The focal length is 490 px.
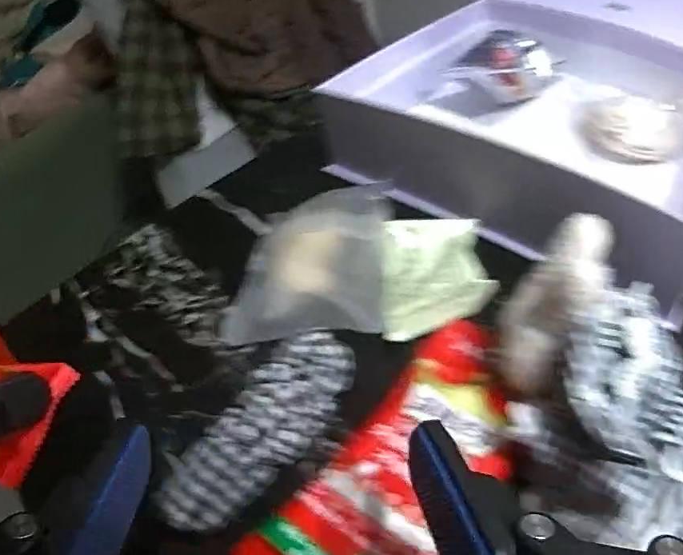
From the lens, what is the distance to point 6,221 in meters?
0.82

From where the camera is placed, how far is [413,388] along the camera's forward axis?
0.19 m

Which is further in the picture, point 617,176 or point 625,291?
point 617,176

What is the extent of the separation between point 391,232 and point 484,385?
0.09 m

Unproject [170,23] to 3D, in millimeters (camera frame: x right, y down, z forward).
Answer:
(-250, -394, 651)

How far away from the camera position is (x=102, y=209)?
37.45 inches

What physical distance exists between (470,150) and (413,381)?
0.11m

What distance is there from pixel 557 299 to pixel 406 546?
9.4 centimetres

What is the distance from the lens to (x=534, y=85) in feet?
0.99

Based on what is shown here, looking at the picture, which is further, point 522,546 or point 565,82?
point 565,82

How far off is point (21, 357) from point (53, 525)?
21.8cm

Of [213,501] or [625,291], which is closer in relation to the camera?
[213,501]

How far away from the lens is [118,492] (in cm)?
8.5

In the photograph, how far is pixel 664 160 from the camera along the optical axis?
10.64 inches

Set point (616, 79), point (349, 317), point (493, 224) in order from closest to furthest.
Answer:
point (349, 317), point (493, 224), point (616, 79)

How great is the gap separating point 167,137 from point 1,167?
15.49 inches

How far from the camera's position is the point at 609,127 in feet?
0.92

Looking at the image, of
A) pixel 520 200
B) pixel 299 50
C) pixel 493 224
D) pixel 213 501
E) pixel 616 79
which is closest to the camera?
pixel 213 501

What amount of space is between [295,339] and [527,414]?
9.1 centimetres

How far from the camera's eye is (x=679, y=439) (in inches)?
4.52

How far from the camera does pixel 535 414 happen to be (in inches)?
5.88

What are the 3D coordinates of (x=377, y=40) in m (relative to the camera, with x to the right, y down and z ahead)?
(0.082, -0.479, 0.917)

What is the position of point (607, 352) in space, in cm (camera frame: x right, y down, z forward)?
(8.0, 2.1, 13.1)
